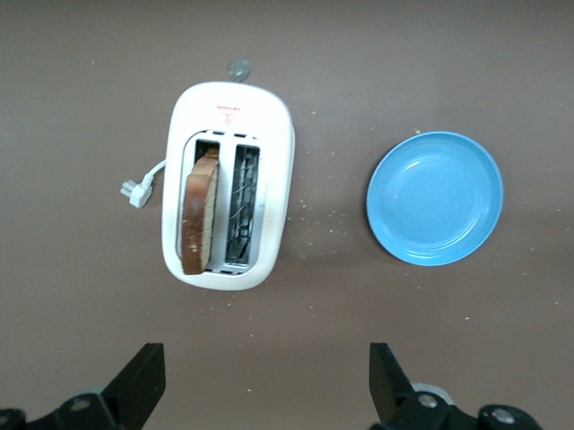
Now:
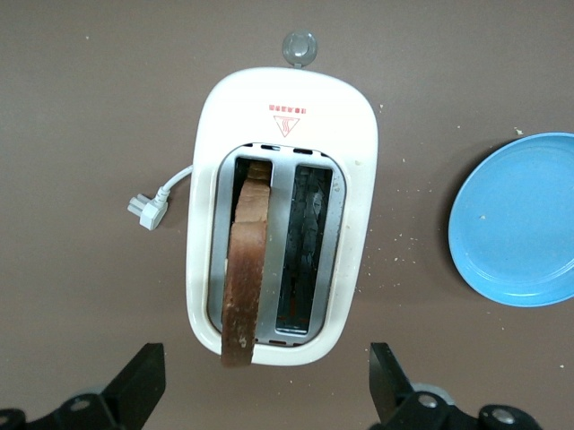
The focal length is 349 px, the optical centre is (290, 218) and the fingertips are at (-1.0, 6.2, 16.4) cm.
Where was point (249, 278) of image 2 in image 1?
[197, 205]
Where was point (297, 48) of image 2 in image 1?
[237, 69]
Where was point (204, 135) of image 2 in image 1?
[174, 125]
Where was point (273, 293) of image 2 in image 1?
[221, 235]
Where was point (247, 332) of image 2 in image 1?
[196, 240]
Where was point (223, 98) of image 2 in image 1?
[187, 101]
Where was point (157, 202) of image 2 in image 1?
[143, 185]
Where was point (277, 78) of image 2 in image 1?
[221, 88]
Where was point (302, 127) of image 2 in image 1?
[238, 119]
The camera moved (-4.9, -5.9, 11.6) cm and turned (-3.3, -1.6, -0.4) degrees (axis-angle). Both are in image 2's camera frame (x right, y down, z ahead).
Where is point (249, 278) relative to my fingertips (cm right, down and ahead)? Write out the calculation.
Match in image 1: (197, 205)
Lens distortion: small
Corrected for the turn = (197, 205) rotated by (3.3, 1.6, 0.4) degrees = (207, 184)
Parallax in y = 184 - 278 = -94 px
Pixels from centre = 184 - 218 = -34 px
Depth = (focal length * move down - pixels from centre * move ahead) / parallax = (349 * (-5.9) - (-34) * 11.6) / (-94) = (-2059.1 - (-394.4)) / (-94) = -1664.7 / (-94) = 17.7 cm
Right of the camera = (x - centre x) * depth / focal length = (249 - 290) * 17.7 / 349 = -2.1 cm
Down from the camera = (y - centre y) * depth / focal length = (278 - 218) * 17.7 / 349 = 3.0 cm
From the fingertips = (right, down, depth) - fingertips = (-2.1, 3.0, 17.7) - (-1.0, 6.2, 16.4) = (-1.1, -3.2, 1.3) cm
Between the fingers? no
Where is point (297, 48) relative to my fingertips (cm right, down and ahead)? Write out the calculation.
Match in image 1: (237, 69)
Lens distortion: small
Corrected for the turn = (237, 69) rotated by (3.3, 1.6, 0.4) degrees = (247, 45)
Parallax in x = 247 - 297 = -50 px
Pixels from centre = 247 - 290 = -43 px
Depth = (focal length * move right - pixels from centre * move ahead) / parallax = (349 * (-4.9) - (-43) * 11.6) / (-50) = (-1710.1 - (-498.8)) / (-50) = -1211.3 / (-50) = 24.2 cm
Right of the camera = (x - centre x) * depth / focal length = (297 - 290) * 24.2 / 349 = 0.5 cm
Down from the camera = (y - centre y) * depth / focal length = (48 - 218) * 24.2 / 349 = -11.8 cm
From the fingertips = (right, down, depth) - fingertips = (0.5, -11.8, 24.2) - (-1.0, 6.2, 16.4) = (1.5, -18.0, 7.8) cm
Between the fingers? no
